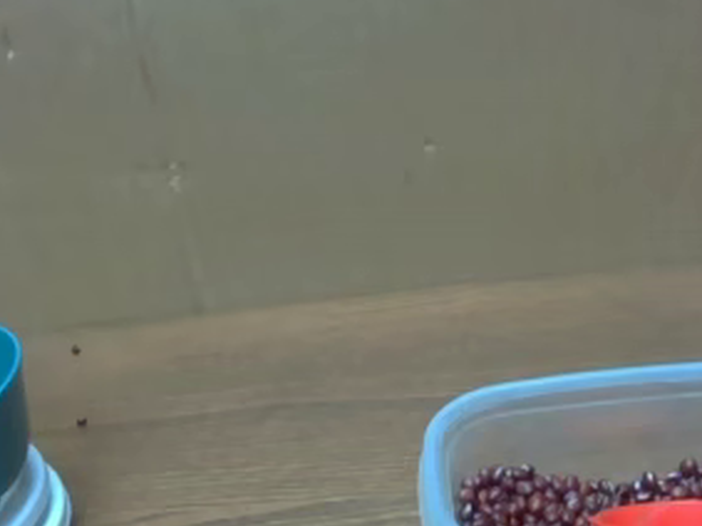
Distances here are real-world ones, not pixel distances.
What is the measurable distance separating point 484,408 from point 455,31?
0.310 metres

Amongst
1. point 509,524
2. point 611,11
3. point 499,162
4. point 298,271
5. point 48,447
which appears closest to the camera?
point 509,524

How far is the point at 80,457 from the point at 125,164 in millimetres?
234

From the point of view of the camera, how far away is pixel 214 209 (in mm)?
614

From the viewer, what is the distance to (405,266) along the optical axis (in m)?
0.621

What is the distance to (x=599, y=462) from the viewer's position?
345mm

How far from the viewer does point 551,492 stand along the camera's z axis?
0.331 m

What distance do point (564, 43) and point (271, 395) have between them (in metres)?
0.305

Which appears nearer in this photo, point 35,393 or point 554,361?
point 554,361

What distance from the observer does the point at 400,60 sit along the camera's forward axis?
1.857 ft

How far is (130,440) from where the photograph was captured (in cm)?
47.9

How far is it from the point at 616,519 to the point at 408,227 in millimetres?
339

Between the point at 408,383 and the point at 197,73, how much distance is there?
26.6 centimetres

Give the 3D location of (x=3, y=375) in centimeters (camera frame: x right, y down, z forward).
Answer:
(-17.8, 5.8, 40.2)

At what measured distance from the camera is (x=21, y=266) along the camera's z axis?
640mm

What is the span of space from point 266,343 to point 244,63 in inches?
7.82

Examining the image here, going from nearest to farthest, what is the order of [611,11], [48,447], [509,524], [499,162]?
[509,524]
[48,447]
[611,11]
[499,162]

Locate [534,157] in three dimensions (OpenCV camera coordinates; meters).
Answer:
(0.130, -0.074, 0.585)

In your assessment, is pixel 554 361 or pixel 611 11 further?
pixel 611 11

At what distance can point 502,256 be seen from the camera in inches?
24.17

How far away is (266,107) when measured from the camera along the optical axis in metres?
0.583

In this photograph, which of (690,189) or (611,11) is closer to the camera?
(611,11)

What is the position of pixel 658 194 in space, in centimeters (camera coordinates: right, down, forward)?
(22.0, -4.8, 59.0)
